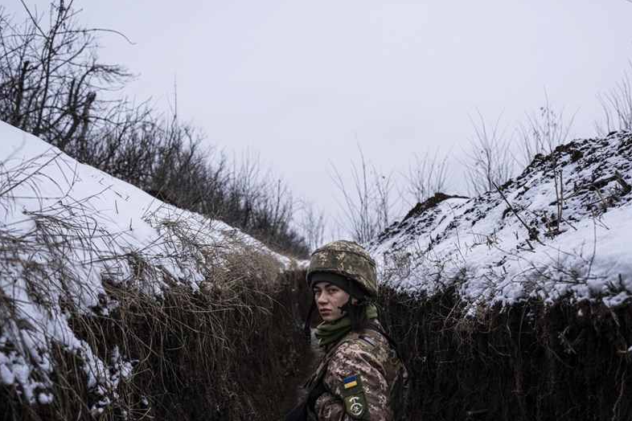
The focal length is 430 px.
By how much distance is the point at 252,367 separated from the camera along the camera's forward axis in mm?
4635

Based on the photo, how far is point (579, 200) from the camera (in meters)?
4.17

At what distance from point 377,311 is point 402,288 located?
236 centimetres

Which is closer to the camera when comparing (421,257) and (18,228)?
(18,228)

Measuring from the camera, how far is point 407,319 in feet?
15.5

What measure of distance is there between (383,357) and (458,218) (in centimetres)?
573

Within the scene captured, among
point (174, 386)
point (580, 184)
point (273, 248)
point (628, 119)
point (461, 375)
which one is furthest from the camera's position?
point (273, 248)

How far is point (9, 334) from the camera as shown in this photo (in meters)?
1.51

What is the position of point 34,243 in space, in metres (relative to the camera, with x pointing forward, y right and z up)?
(1.93, -1.20, -0.15)

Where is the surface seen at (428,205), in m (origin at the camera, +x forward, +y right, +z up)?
(12.13, 3.23, 0.14)

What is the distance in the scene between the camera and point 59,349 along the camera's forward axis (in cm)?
167

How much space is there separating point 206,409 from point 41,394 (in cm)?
143

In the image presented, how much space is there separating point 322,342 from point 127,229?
1.59 m

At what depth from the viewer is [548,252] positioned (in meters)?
2.92

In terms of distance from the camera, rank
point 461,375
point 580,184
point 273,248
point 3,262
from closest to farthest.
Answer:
point 3,262 → point 461,375 → point 580,184 → point 273,248

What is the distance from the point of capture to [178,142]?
1731 centimetres

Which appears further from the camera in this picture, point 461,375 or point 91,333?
point 461,375

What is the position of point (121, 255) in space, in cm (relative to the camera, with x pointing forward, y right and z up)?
(251, -109, -26)

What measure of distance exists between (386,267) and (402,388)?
454 cm

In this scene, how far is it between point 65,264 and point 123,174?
12.1 m

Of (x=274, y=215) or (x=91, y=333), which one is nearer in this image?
(x=91, y=333)

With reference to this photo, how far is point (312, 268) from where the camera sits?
273 centimetres

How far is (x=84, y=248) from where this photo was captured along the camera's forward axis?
7.47 feet
